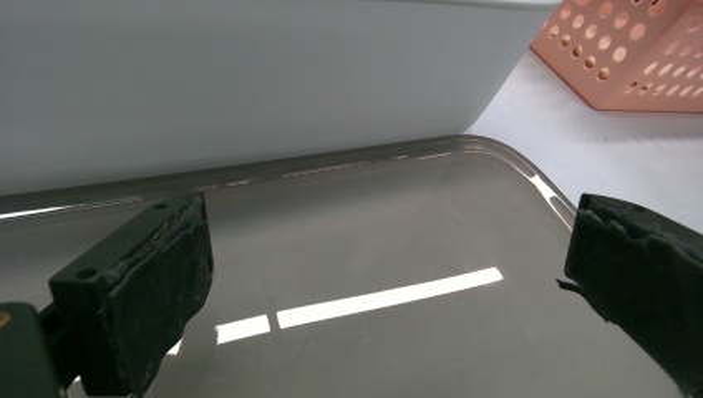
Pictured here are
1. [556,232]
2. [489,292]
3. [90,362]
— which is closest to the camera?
[90,362]

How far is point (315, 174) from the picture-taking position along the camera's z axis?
0.516ft

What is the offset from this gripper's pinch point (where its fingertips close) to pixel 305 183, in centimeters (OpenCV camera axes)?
(-2.9, -0.9, 4.1)

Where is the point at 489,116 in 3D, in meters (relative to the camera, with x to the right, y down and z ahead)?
(0.088, -0.053, 0.229)

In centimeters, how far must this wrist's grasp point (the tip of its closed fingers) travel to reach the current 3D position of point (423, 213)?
5.2

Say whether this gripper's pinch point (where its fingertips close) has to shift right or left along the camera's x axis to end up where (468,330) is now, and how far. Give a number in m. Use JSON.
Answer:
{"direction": "right", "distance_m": 0.032}

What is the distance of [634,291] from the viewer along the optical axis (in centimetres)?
6.8

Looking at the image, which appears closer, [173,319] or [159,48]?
[173,319]

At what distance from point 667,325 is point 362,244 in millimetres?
93

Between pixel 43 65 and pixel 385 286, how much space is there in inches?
4.65

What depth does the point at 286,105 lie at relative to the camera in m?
0.130

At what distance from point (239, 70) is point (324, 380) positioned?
98mm

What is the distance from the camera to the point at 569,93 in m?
0.277

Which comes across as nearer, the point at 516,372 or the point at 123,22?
the point at 123,22

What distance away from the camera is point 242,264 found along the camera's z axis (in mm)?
123

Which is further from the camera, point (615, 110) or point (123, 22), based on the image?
point (615, 110)

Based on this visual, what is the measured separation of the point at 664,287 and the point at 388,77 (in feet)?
0.351

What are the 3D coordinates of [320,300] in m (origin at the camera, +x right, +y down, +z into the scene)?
(-0.010, 0.035, 0.122)

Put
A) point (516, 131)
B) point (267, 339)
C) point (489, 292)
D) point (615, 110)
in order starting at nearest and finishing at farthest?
point (267, 339)
point (489, 292)
point (516, 131)
point (615, 110)

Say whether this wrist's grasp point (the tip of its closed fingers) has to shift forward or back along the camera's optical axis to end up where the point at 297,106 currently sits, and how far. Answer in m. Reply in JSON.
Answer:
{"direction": "forward", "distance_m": 0.021}

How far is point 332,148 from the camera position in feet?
0.529

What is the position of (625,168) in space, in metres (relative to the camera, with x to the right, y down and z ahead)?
(0.175, -0.020, 0.228)

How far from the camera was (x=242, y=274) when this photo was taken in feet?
0.398

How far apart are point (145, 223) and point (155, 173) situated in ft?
0.232

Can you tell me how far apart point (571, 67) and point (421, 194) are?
0.208 metres

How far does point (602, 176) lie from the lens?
8.51 inches

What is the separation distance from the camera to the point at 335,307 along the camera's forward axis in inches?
4.81
